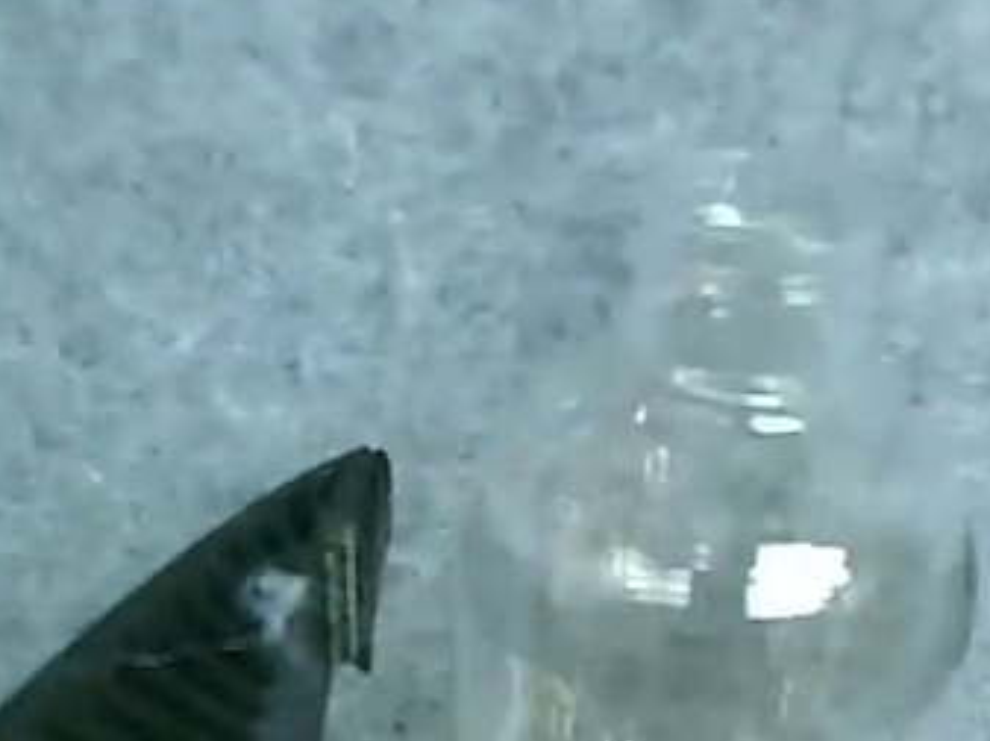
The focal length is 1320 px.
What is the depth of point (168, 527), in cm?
13.3
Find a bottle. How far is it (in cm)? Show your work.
Pixel: (706, 480)
Edge pixels: (461, 544), (969, 569)
Size in pixels = √((969 - 461)² + (569 - 544)²) = 509 px
Physical size ≈ 4.8 cm
Depth = focal length · physical size / size in pixels = 1320 · 4.8 / 509 = 12.4 cm
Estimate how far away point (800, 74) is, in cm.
11.2
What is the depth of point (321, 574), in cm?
10.5
